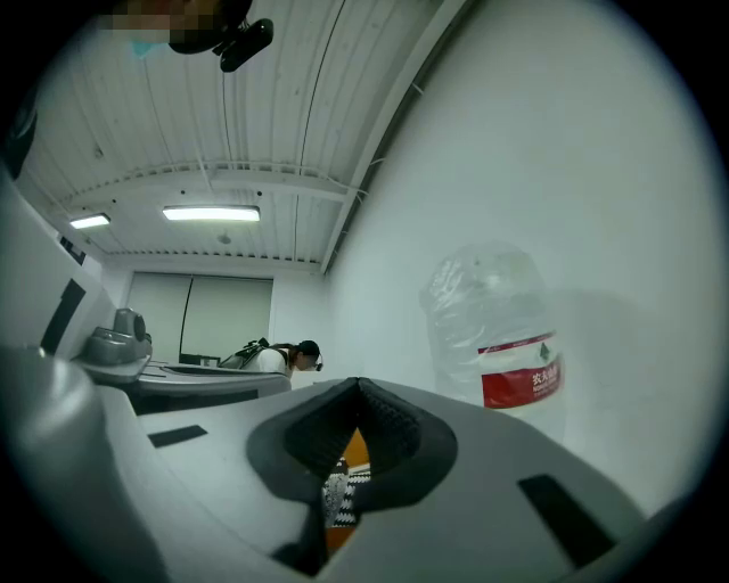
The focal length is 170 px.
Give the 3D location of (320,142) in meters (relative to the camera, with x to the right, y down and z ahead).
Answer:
(-0.382, -1.372, 1.226)

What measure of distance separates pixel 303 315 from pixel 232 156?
2.48m

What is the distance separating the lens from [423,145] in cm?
78.8

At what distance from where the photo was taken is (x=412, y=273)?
89.3 centimetres

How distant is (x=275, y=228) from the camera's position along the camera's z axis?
2.27 meters

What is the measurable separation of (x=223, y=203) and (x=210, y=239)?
103.1cm

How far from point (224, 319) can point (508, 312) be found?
3.73 metres

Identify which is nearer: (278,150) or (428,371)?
(428,371)

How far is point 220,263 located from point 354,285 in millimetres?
2855

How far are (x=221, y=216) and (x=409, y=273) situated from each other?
198.4cm

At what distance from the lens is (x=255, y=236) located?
93.36 inches

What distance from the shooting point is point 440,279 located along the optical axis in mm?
331

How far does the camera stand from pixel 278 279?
3.03 meters

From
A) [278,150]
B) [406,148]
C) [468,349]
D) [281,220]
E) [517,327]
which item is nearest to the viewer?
[517,327]

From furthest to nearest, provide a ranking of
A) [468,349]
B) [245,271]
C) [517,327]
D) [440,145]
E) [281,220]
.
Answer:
[245,271], [281,220], [440,145], [468,349], [517,327]

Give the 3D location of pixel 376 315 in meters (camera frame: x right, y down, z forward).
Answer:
(0.101, 0.160, 1.284)

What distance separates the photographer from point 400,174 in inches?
40.78

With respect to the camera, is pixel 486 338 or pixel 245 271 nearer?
pixel 486 338

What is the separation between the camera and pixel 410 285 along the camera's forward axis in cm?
91.1

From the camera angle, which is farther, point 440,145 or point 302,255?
point 302,255

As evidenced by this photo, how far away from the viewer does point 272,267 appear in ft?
10.04

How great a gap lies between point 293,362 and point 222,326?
2405mm

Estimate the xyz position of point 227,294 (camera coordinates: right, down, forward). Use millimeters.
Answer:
(-2615, -10, 2807)
